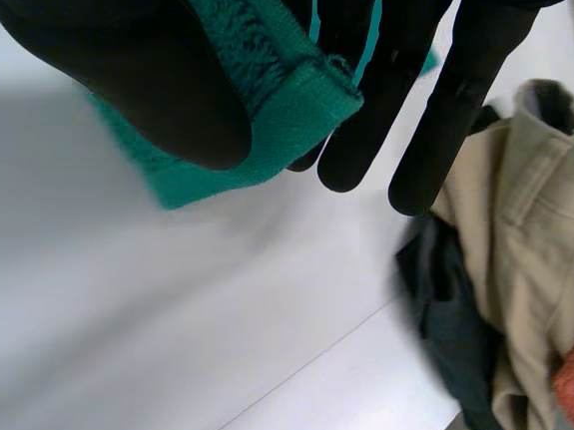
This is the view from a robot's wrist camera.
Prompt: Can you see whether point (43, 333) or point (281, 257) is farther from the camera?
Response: Point (281, 257) sits farther back.

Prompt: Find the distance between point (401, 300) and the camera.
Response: Close to 30.0 cm.

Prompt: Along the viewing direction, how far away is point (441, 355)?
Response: It's about 27.0 cm away.

